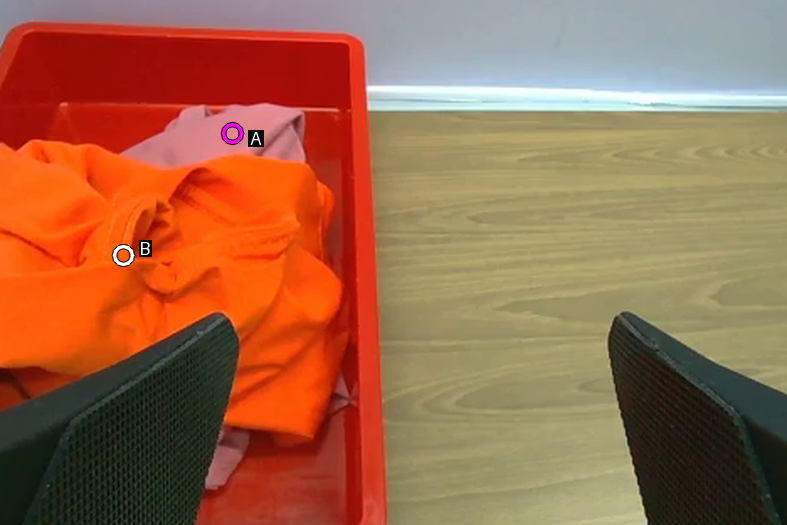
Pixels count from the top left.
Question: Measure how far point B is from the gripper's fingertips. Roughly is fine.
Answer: 8in

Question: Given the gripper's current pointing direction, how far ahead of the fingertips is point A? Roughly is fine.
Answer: 11in

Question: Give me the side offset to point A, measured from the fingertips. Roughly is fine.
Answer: 6in to the left

